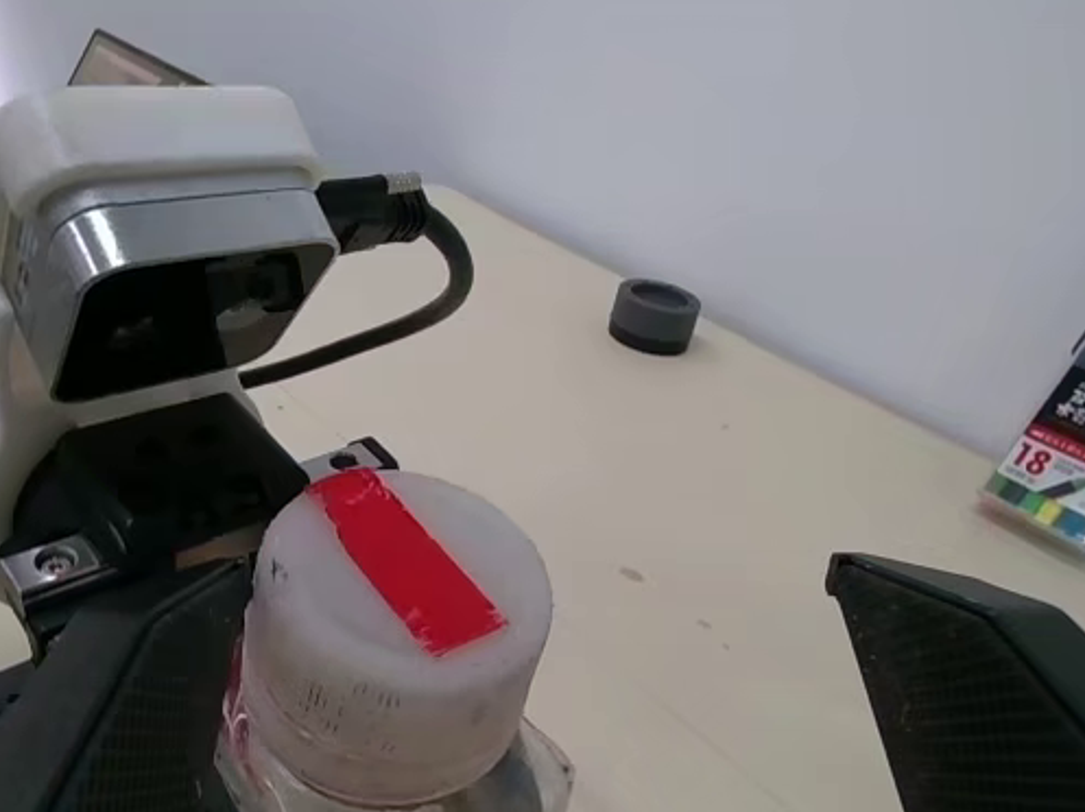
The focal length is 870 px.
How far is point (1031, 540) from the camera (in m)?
0.54
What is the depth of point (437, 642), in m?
0.10
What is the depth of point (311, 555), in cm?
11.3
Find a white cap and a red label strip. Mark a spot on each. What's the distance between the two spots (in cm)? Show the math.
White cap: pixel (387, 717), depth ≈ 10.3 cm
Red label strip: pixel (439, 603), depth ≈ 10.8 cm
Gap across the image ≈ 1.4 cm
Depth gap = 10.8 − 10.3 = 0.5 cm
Total distance = √(gap across the image² + depth gap²) = √(1.4² + 0.5²) = 1.5 cm
